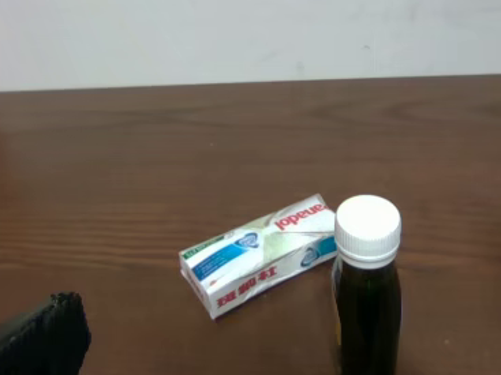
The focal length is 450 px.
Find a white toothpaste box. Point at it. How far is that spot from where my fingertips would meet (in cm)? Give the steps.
Where the fingertips would meet: at (281, 311), depth ≈ 9.5 cm
White toothpaste box: at (242, 262), depth ≈ 29.0 cm
Forward = object depth - fingertip depth = 29.0 - 9.5 = 19.5 cm
Right of the fingertips ≈ -2.8 cm
Down from the fingertips ≈ 3.7 cm
Total distance = √(forward² + right² + down²) = √(19.5² + (-2.8)² + 3.7²) = 20.0 cm
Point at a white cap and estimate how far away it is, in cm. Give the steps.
Position in the image: (369, 217)
Edge pixels: (367, 195), (367, 267)
Size in the image = 267 - 195 = 72 px
True size ≈ 3.3 cm
Depth = focal length · true size / size in the image = 450 · 3.3 / 72 = 20.6 cm
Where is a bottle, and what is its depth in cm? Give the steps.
Position in the image: (366, 288)
Edge pixels: (333, 294), (399, 294)
Size in the image = 399 - 333 = 66 px
True size ≈ 3.1 cm
Depth = focal length · true size / size in the image = 450 · 3.1 / 66 = 21.1 cm
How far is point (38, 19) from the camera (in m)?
0.618
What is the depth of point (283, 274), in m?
0.308
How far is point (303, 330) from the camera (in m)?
0.280
